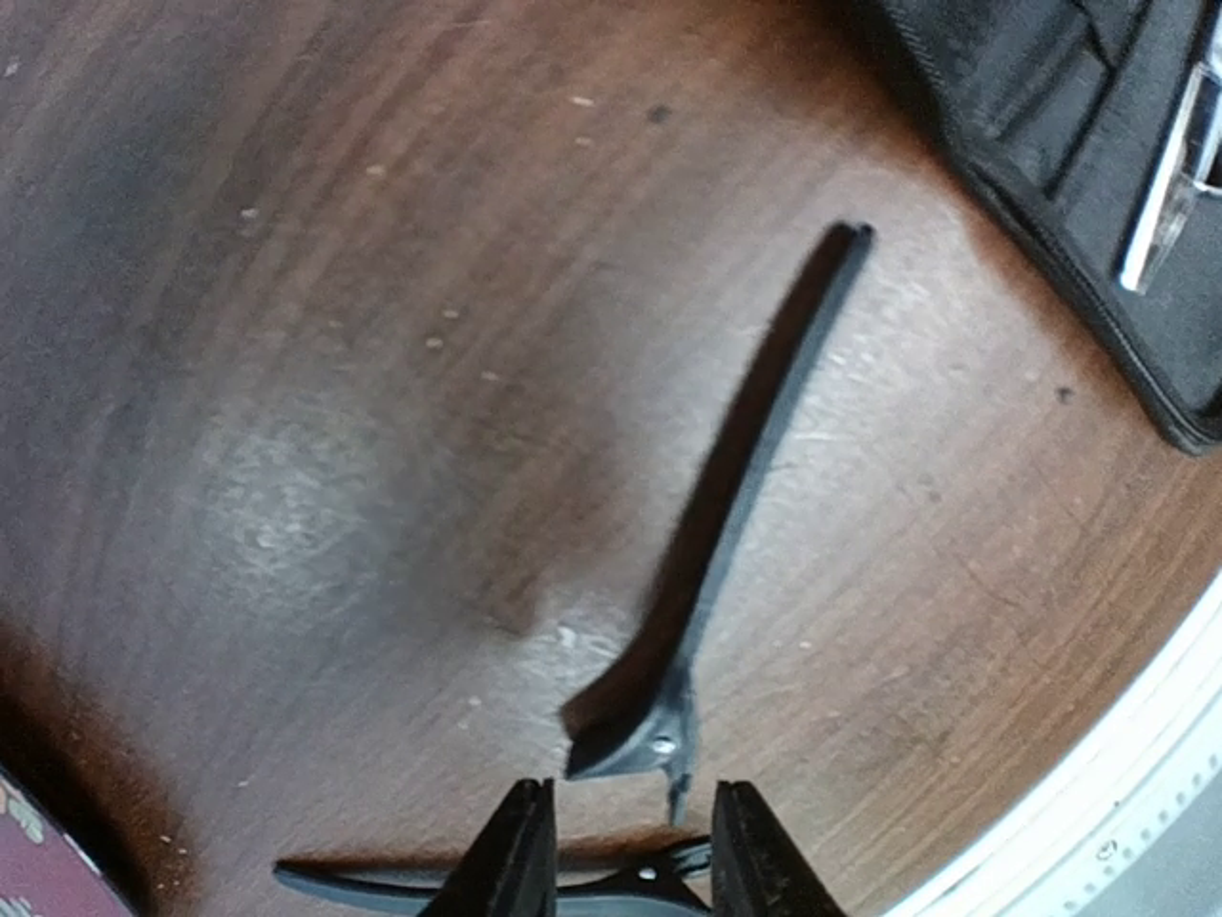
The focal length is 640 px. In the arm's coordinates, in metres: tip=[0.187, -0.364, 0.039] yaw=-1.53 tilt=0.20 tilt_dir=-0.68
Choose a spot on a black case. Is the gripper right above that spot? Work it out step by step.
Black case: pixel (1045, 100)
Going straight down, the gripper lands at: (613, 700)
Error right in the image ≈ 0.080 m
Error up in the image ≈ 0.121 m
Image right, in the arm's axes = (cos(yaw), sin(yaw)) = (cos(-1.53), sin(-1.53)) = (0.041, -0.999)
Image up, in the arm's axes = (-sin(yaw), cos(yaw)) = (0.999, 0.041)
Move = error right × image right + error up × image up = 0.080 × (0.041, -0.999) + 0.121 × (0.999, 0.041) = (0.124, -0.075) m
Target = tip + move = (0.187, -0.364) + (0.124, -0.075) = (0.311, -0.439) m
Distance to move = √(0.124² + (-0.075)²) = 0.145 m
Lined up (within 0.02 m)? 0.145 ≥ 0.02, so no
